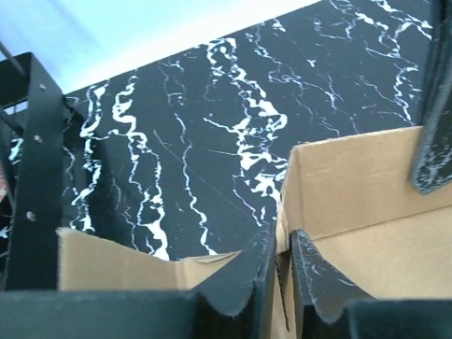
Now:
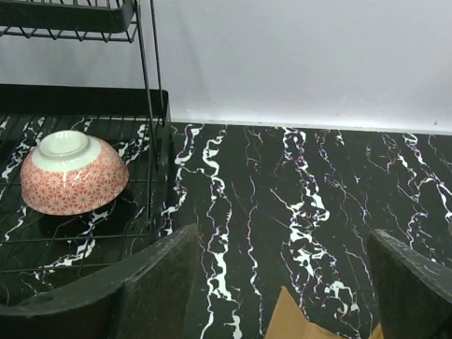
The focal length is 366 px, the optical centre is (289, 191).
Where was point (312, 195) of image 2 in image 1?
[258, 104]
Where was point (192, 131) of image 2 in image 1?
[96, 92]
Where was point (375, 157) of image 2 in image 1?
[329, 28]
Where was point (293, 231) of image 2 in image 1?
[244, 156]
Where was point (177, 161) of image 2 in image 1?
[84, 133]
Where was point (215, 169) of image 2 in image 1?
[131, 124]
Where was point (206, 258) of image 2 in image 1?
[139, 234]
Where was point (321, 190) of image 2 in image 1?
[269, 93]
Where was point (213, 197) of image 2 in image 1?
[134, 157]
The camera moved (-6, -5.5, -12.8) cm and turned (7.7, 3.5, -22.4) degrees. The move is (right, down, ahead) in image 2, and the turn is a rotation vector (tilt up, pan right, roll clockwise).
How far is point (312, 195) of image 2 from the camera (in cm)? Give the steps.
Same point in image 1: (258, 104)
Lens distortion: small
Corrected for the turn = (258, 104) rotated by (-7.7, -3.5, 22.4) degrees = (262, 144)
Shift in y = 144 - 195 = -51 px
Pixels from centre = 144 - 191 = -47 px
Depth = (focal length × move down - pixels from centre × move ahead) / shift = (366 × (-5.5) - (-47) × (-12.8)) / (-51) = (-2013 - 601.6) / (-51) = -2614.6 / (-51) = 51.3 cm
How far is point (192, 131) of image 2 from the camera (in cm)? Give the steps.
Same point in image 1: (96, 92)
Lens distortion: small
Corrected for the turn = (96, 92) rotated by (-7.7, -3.5, 22.4) degrees = (119, 71)
Shift in x = 119 - 192 = -73 px
Pixels from centre = 119 - 289 = -170 px
Depth = (focal length × move right - pixels from centre × move ahead) / shift = (366 × (-6) - (-170) × (-12.8)) / (-73) = (-2196 - 2176) / (-73) = -4372 / (-73) = 59.9 cm
